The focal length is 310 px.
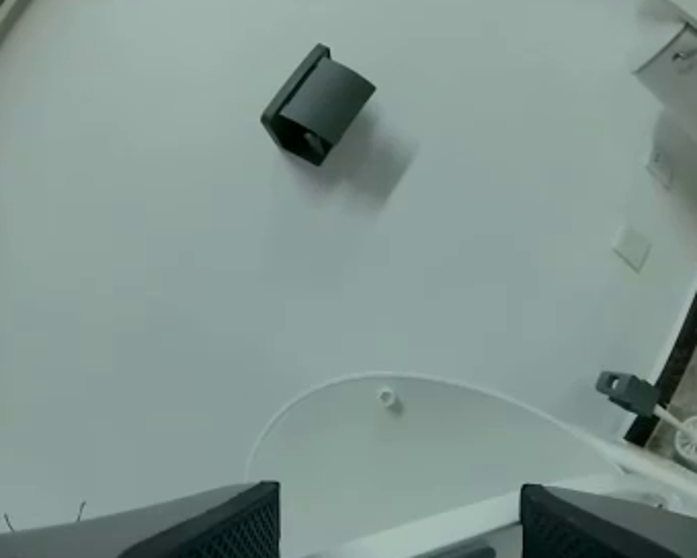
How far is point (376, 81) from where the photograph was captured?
569mm

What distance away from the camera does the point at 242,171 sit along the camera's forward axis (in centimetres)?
56.9

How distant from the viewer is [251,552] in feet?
0.205

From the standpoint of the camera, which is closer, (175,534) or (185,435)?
(175,534)

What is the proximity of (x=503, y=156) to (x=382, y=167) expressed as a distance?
9.28 inches

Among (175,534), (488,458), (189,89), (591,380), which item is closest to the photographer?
(175,534)

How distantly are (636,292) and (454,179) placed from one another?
1.575 ft

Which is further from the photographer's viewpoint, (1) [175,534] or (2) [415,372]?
(2) [415,372]

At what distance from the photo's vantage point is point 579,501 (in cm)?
5.1

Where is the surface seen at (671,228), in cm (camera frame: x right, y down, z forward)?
(75.6, -15.9, 51.3)

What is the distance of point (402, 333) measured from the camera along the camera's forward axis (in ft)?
1.763

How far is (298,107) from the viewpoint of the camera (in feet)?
1.547

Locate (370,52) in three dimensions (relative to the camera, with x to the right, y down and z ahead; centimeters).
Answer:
(2.8, -45.4, 57.0)

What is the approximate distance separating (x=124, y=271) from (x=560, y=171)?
2.898 feet

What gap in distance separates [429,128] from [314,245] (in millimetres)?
306

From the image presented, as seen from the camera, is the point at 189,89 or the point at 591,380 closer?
the point at 591,380

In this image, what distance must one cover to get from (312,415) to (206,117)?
0.588 m

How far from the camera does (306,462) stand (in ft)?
0.849

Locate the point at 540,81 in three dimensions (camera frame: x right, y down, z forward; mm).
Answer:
(387, -445, 550)

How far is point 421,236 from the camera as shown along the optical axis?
21.51 inches

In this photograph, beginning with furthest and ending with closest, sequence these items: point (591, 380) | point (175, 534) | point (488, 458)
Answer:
1. point (591, 380)
2. point (488, 458)
3. point (175, 534)

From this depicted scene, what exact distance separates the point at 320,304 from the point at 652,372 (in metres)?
0.773

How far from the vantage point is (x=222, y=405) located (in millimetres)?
551
